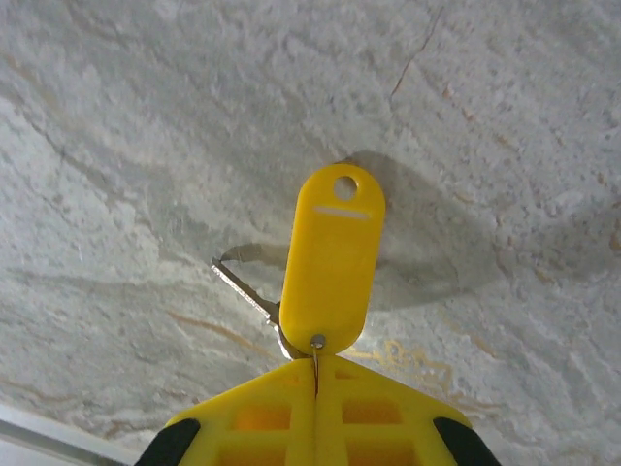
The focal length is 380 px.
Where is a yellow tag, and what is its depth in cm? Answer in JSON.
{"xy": [333, 254], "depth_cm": 9.2}
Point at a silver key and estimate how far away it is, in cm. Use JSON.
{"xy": [243, 284], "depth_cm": 10.8}
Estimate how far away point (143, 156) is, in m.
0.094
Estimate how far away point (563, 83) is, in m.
0.087
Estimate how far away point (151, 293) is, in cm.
11.0
